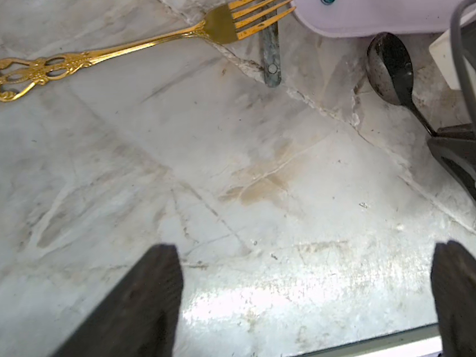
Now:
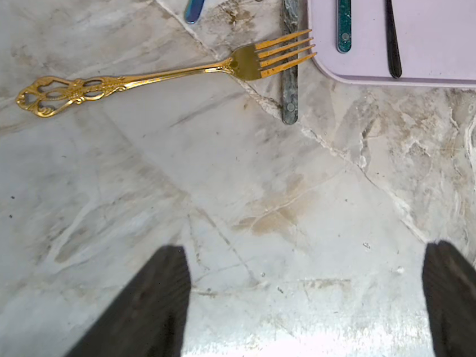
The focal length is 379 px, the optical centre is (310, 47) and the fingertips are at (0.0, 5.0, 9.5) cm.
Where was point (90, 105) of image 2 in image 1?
[55, 84]
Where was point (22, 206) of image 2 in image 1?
out of view
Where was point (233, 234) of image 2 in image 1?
[220, 205]
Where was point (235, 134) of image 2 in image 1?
[215, 102]
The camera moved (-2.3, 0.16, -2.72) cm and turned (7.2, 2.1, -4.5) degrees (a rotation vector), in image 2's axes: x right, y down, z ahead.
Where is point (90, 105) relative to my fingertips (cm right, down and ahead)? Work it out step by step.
Match in image 1: (55, 84)
Lens distortion: small
With the camera's turn undone = (55, 84) rotated by (-7.2, -2.1, 4.5) degrees = (25, 113)
Parallax in x = 25 − 90 = -65 px
Pixels from centre = 25 − 310 = -285 px
Depth = (focal length × move right − pixels from centre × move ahead) ÷ parallax = (379 × (-2.3) − (-285) × (-2.72)) ÷ (-65) = (-871.7 − 775.2) ÷ (-65) = -1646.9 ÷ (-65) = 25.3 cm
Right of the camera ≈ -14.6 cm
Down from the camera ≈ 3.6 cm
Offset = (right, down, depth) − fingertips = (-14.6, 3.6, 25.3) − (0.0, 5.0, 9.5) = (-14.6, -1.4, 15.8) cm
Between the fingers? no
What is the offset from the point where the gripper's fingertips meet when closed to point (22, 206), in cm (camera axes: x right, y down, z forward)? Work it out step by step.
Match in image 1: out of view, so can't triangulate
Depth ≈ 23.5 cm
Right of the camera ≈ -17.9 cm
Down from the camera ≈ 9.2 cm
Offset = (right, down, depth) − fingertips = (-17.9, 9.2, 23.5) − (0.0, 5.0, 9.5) = (-17.9, 4.2, 14.0) cm
Between the fingers? no
